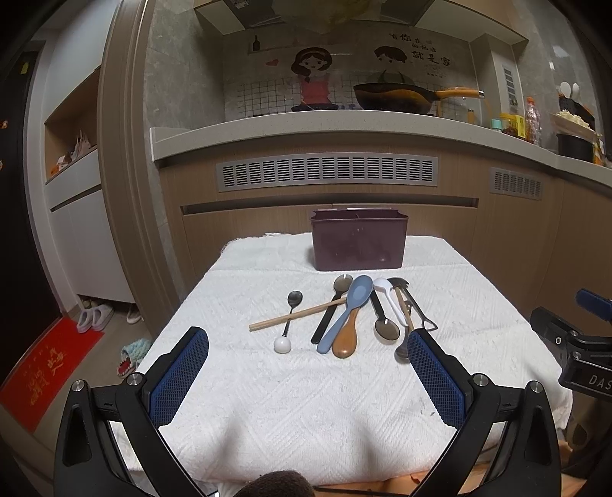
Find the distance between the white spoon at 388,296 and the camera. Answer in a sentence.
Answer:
The distance from the camera to the white spoon at 388,296 is 14.5 inches.
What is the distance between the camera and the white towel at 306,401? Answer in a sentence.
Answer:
From the viewpoint of this photo, the white towel at 306,401 is 8.3 inches away.
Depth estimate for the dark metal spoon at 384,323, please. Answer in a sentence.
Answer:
Seen from the camera, the dark metal spoon at 384,323 lies at a depth of 11.9 inches.
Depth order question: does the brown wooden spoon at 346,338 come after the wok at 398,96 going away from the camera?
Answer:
No.
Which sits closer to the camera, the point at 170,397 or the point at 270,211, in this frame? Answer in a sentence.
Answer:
Out of the point at 170,397 and the point at 270,211, closest to the camera is the point at 170,397.
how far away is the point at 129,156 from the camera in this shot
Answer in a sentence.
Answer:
The photo places the point at 129,156 at a depth of 17.4 inches.
